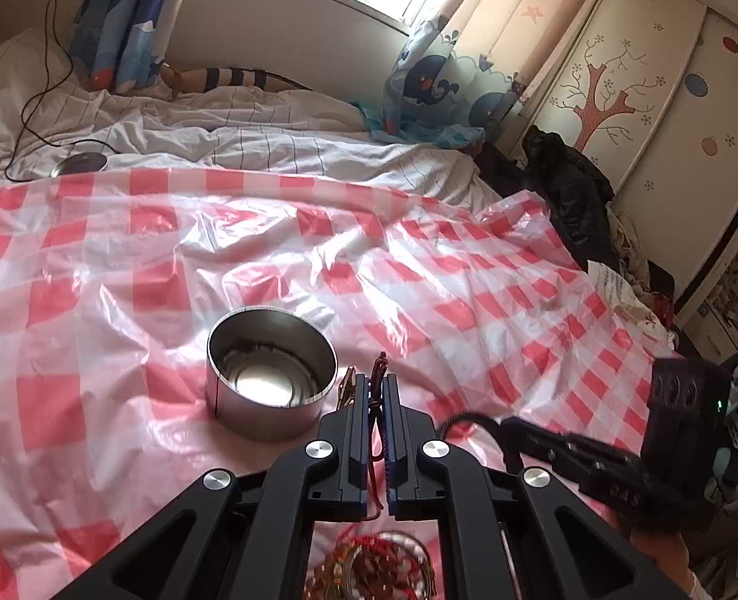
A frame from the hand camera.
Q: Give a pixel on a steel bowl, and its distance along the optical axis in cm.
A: (271, 376), 26.2 cm
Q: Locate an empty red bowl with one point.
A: I can't answer that: there isn't an empty red bowl in the photo.
